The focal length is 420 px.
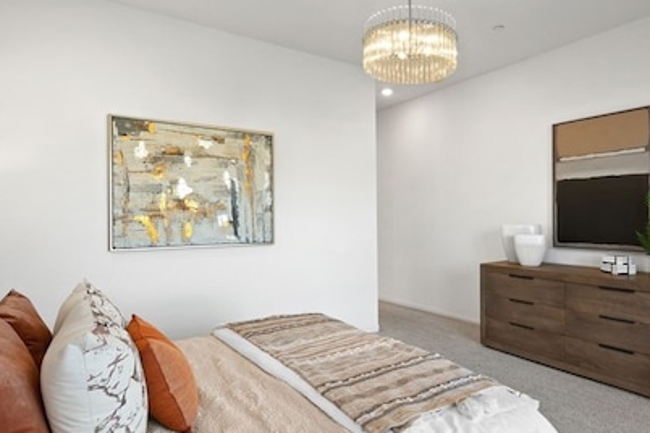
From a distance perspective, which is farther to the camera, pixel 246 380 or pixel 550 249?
pixel 550 249

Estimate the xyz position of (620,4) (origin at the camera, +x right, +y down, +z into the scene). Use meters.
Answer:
(2.23, -1.61, 2.91)

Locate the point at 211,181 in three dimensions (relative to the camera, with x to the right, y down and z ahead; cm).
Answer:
(-89, -28, 367)

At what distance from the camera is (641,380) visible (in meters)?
2.57

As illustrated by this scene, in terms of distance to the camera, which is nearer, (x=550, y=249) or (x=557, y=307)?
(x=557, y=307)

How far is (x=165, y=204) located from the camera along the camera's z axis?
3509 mm

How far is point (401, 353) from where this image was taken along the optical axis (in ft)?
6.09

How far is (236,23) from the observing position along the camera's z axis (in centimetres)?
362

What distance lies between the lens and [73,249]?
10.6 ft

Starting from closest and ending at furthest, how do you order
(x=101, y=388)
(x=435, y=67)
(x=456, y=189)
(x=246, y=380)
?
(x=101, y=388)
(x=246, y=380)
(x=435, y=67)
(x=456, y=189)

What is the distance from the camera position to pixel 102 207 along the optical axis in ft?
10.9

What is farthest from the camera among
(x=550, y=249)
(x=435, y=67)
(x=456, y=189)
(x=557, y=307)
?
(x=456, y=189)

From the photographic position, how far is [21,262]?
310 centimetres

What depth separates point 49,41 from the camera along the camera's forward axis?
3226 millimetres

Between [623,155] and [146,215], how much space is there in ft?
12.7

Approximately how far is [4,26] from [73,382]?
2.96 metres

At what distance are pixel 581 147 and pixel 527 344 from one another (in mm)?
1845

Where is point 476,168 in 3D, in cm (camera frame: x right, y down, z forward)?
(177, -55, 467)

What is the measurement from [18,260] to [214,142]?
152 cm

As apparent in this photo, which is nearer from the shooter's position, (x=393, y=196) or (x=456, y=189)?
(x=456, y=189)

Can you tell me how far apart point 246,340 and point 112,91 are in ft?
7.30

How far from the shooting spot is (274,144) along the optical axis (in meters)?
3.95

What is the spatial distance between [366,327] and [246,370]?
265 cm
